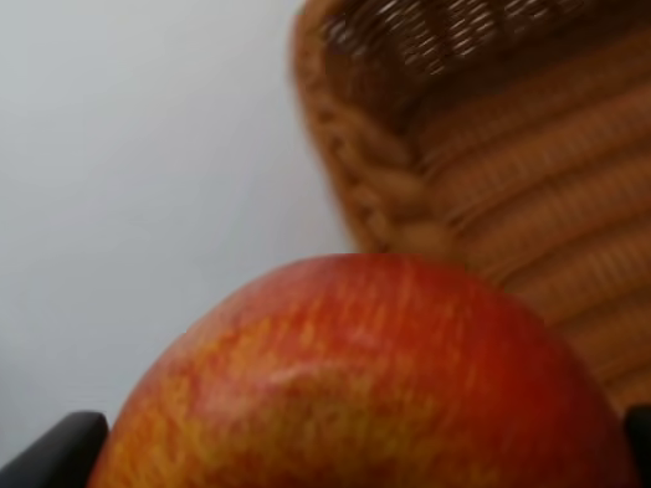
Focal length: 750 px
Prompt: Pick the farther one: the surface at (547, 15) or the surface at (46, 37). Tell me briefly.
Response: I think the surface at (46, 37).

Prompt: depth of the surface at (471, 88)
Tell me briefly.
Response: About 0.302 meters from the camera.

Prompt: What is the depth value of the surface at (307, 252)? Tell me briefly.
Response: Roughly 0.304 meters from the viewpoint.

Prompt: Looking at this photo, what's the depth of the surface at (41, 289)? Tell me briefly.
Response: 0.318 meters.

Prompt: is the surface at (564, 96) closer than 0.73 meters to the camera
Response: yes

Prompt: The surface at (41, 289) and the surface at (565, 27): distance? Tell me briefly.
Response: Straight line: 0.241 meters.

